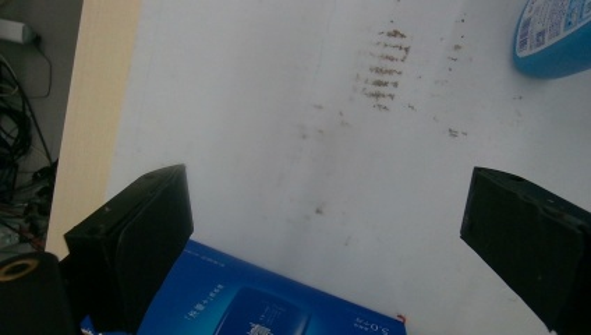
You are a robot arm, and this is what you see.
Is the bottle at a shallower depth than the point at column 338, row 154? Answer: Yes.
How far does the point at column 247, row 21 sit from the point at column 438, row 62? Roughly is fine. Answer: 184 millimetres.
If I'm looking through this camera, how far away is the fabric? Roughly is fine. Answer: Not visible.
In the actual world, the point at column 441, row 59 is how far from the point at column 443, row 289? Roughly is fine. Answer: 213 millimetres.
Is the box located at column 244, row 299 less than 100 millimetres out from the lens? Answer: No.
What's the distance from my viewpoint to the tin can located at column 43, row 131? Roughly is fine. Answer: No tin can in this image.
